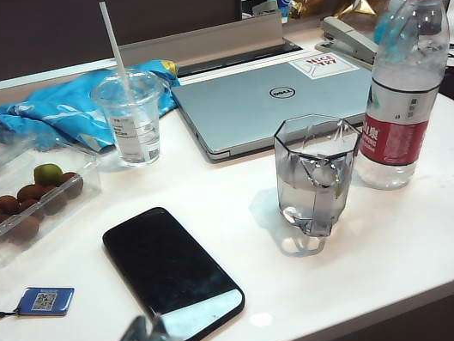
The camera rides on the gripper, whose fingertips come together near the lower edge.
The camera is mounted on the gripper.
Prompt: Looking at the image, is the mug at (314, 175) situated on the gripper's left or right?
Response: right

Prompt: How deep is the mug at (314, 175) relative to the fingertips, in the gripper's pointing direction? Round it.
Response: 24cm

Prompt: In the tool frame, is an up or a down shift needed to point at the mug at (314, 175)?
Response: down

